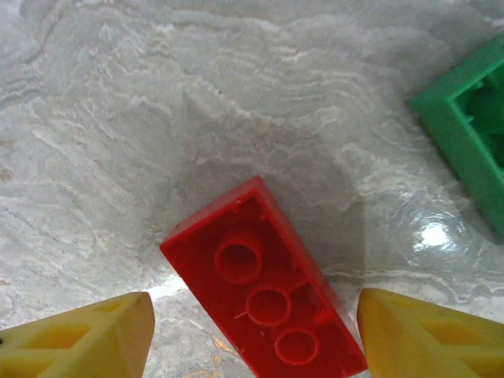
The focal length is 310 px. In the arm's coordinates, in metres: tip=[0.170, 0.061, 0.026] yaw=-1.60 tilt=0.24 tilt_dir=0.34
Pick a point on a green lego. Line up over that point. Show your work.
Green lego: at (468, 134)
Going straight down, the gripper lands at: (256, 305)
Gap right in the picture: about 0.058 m
Gap up in the picture: about 0.051 m
Picture right, in the arm's axes = (cos(yaw), sin(yaw)) = (cos(-1.60), sin(-1.60)) = (-0.029, -1.000)
Picture up, in the arm's axes = (-sin(yaw), cos(yaw)) = (1.000, -0.029)
Move = gap right * picture right + gap up * picture up = 0.058 * (-0.029, -1.000) + 0.051 * (1.000, -0.029) = (0.049, -0.059) m
New position = tip + move = (0.170, 0.061) + (0.049, -0.059) = (0.219, 0.002) m
Distance to move = sqrt(0.049^2 + (-0.059)^2) = 0.077 m
Lined up before moving (within 0.02 m)? 0.077 >= 0.02, so no
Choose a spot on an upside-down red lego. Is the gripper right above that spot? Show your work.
Upside-down red lego: at (268, 299)
Going straight down, the gripper lands at: (256, 305)
Gap right in the picture: about 0.004 m
Gap up in the picture: about 0.006 m
Picture right, in the arm's axes = (cos(yaw), sin(yaw)) = (cos(-1.60), sin(-1.60)) = (-0.029, -1.000)
Picture up, in the arm's axes = (-sin(yaw), cos(yaw)) = (1.000, -0.029)
Move = gap right * picture right + gap up * picture up = 0.004 * (-0.029, -1.000) + 0.006 * (1.000, -0.029) = (0.006, -0.004) m
New position = tip + move = (0.170, 0.061) + (0.006, -0.004) = (0.176, 0.057) m
Distance to move = sqrt(0.006^2 + (-0.004)^2) = 0.007 m
Lined up (within 0.02 m)? 0.007 < 0.02, so yes
